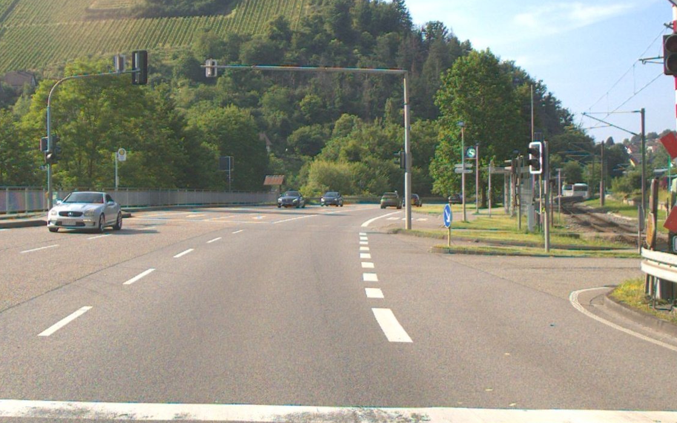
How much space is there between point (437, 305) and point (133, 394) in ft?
24.1

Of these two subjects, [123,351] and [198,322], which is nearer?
[123,351]

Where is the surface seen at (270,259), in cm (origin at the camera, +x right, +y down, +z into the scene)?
(-153, 103, 2192)

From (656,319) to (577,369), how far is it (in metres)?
3.96

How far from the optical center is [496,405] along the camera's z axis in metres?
7.33

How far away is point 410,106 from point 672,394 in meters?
30.9

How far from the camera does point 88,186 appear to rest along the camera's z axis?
63.5 metres

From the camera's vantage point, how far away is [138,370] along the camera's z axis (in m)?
8.25

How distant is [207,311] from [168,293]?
6.99ft

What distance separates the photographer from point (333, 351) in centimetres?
950

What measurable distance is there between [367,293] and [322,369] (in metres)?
6.87

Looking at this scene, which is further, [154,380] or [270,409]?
[154,380]

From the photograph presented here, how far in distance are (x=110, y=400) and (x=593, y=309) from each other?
8.90 m

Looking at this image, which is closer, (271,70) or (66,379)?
(66,379)

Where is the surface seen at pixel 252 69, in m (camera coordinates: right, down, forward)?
(-3.33, -5.29, 37.84)

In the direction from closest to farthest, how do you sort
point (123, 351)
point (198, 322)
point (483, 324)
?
point (123, 351)
point (198, 322)
point (483, 324)

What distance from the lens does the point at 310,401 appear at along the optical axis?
7.20m

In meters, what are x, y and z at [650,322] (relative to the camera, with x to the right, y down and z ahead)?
(3.82, 1.30, 12.43)

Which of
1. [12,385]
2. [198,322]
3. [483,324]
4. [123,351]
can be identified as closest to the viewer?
[12,385]

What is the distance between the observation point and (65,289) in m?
14.2

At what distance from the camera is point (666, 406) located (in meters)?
7.53

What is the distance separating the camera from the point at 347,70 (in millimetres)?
38213

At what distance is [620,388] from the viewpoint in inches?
325
